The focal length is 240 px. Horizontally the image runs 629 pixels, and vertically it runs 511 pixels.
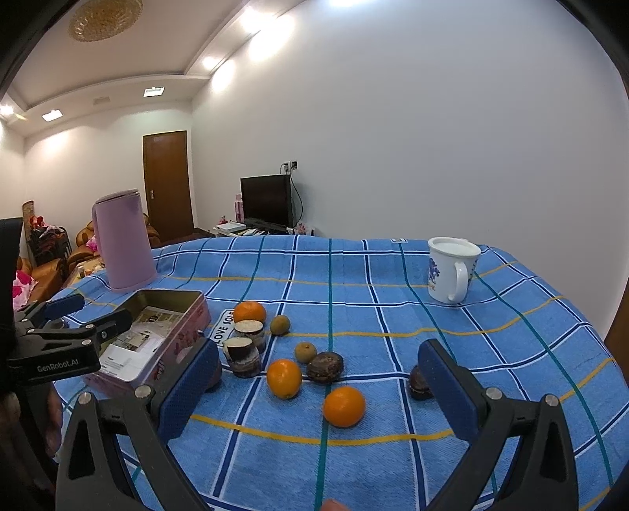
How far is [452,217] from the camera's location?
1.161m

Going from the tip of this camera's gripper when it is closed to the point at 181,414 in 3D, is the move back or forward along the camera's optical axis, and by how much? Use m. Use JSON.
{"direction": "back", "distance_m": 0.061}

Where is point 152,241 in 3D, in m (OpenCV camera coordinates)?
(-2.450, -0.428, 2.991)

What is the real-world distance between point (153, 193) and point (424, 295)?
4664 mm

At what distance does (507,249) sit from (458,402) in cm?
130.9

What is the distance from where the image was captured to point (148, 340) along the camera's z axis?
29.1 centimetres

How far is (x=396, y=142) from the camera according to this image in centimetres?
125.5

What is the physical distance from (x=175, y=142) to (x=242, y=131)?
2.292 metres

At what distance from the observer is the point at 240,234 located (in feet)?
7.415

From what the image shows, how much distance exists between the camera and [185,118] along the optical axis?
3.449m

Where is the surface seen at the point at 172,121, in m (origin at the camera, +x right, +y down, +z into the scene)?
(-2.717, -2.811, 3.292)

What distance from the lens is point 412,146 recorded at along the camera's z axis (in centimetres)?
119.1

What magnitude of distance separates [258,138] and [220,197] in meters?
1.273

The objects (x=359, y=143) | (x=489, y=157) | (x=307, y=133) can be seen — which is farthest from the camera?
(x=307, y=133)

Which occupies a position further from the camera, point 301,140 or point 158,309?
point 301,140

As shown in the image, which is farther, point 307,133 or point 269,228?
point 269,228

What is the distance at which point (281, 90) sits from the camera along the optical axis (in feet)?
5.763

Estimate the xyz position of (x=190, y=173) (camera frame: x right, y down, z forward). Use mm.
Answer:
(-2415, -1864, 3898)

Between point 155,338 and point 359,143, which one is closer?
point 155,338

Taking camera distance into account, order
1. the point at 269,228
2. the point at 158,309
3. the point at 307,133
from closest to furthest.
the point at 158,309
the point at 307,133
the point at 269,228

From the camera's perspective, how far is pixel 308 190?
189.7cm

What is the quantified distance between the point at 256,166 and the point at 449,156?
190.3 cm

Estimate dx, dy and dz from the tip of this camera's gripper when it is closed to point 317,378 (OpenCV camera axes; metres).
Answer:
(0.000, 0.073, 0.099)

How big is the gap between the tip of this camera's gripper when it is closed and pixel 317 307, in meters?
0.252

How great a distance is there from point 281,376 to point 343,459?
3.92 inches

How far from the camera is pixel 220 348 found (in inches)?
11.38

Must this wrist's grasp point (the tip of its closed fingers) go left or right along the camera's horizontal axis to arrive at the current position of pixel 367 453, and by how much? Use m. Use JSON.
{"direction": "right", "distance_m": 0.041}
